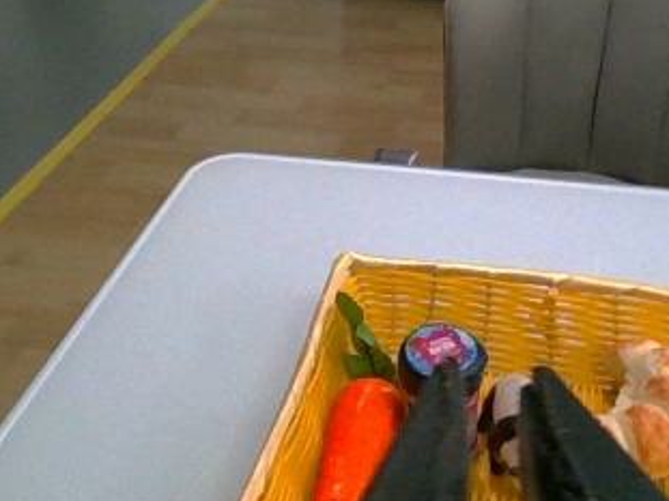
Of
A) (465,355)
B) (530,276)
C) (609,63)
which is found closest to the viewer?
(465,355)

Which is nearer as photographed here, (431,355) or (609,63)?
(431,355)

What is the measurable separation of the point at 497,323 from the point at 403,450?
1.628ft

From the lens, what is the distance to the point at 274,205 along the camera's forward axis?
79.5 centimetres

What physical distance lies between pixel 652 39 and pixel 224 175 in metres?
0.589

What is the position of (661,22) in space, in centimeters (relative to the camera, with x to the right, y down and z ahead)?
(41.4, -28.8, 104.3)

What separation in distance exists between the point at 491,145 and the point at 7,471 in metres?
0.842

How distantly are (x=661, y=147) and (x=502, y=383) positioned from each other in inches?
28.68

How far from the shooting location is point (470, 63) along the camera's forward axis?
3.701ft

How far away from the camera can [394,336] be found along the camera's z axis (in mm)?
581

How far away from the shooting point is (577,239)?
729 millimetres

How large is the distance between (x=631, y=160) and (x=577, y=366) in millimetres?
677

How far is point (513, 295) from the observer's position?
0.561m

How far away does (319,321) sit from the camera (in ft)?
1.713

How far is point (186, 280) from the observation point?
705 millimetres

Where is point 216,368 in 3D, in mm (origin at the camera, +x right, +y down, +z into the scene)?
(-82, 83, 617)

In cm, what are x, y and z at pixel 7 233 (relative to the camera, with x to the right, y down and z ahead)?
(-77.0, -4.3, 210.0)

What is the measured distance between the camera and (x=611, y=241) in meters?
0.723

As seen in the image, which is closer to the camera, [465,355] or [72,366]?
[465,355]

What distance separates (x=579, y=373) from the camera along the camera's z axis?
0.559 metres

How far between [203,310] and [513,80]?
25.73 inches

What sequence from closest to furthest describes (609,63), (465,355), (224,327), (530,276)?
(465,355), (530,276), (224,327), (609,63)
